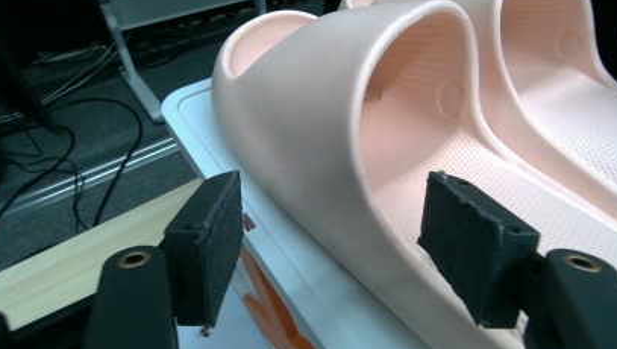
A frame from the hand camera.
Measure how far the point at (491,158) and the wooden strip at pixel (75,270) are from each other. (in cm) No need to be exact. Just the number.
Answer: 38
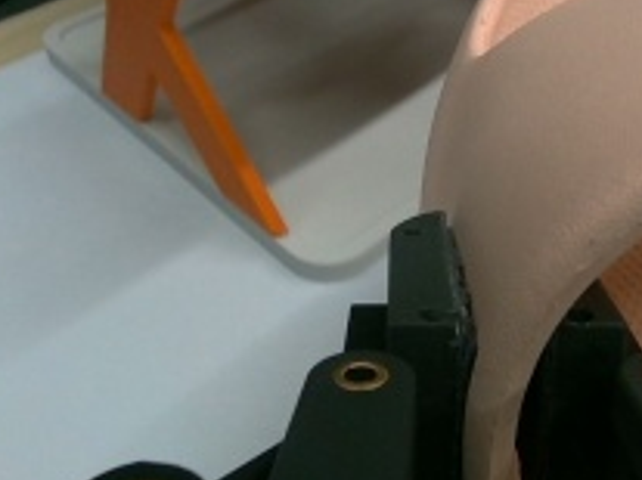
Measure how far the base plate at pixel (271,51) and the point at (538,41) are from each other. (in cm) No need to be exact. Just the number.
Answer: 31
